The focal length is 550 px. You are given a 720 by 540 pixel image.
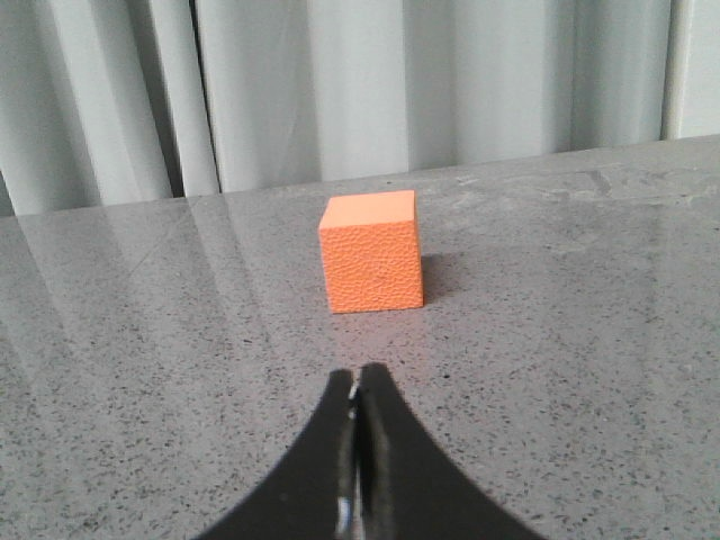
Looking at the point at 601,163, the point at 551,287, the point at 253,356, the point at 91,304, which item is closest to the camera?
the point at 253,356

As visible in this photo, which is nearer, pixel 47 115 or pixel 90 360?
pixel 90 360

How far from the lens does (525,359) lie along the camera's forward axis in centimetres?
28.7

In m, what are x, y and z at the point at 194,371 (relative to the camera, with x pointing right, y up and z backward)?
(-0.092, -0.065, -0.315)

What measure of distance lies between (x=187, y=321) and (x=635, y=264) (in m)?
0.301

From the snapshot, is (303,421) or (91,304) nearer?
(303,421)

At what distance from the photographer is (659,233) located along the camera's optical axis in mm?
413

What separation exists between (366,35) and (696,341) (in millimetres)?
461

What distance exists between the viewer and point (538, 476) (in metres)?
0.216

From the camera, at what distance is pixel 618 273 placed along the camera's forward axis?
361mm

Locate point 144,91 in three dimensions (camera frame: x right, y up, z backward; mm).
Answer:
(-244, 190, -642)

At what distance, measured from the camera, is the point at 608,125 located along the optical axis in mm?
660

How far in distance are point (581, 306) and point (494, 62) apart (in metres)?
0.388

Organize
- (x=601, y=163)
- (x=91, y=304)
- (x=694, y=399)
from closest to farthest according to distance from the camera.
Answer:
1. (x=694, y=399)
2. (x=91, y=304)
3. (x=601, y=163)

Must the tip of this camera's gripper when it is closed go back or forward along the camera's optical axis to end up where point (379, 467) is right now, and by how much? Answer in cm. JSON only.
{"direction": "back", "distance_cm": 4.0}

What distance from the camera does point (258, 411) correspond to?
0.899ft

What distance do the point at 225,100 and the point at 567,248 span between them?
1.341 feet

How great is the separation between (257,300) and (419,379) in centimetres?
15.1

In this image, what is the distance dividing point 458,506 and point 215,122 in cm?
62.5

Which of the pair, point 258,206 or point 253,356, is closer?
point 253,356

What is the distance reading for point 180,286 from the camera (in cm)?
42.9

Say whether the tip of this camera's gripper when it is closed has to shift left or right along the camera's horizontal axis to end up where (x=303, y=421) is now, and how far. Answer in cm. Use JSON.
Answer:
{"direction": "left", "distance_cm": 2.8}

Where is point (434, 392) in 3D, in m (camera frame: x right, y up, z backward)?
(0.038, -0.066, -0.272)

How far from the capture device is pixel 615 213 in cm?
45.9

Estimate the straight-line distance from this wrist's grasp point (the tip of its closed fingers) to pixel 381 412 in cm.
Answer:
2.6

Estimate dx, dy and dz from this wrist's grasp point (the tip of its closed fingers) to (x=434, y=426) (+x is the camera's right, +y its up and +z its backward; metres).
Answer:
(0.032, -0.044, -0.132)

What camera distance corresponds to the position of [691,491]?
0.661 ft
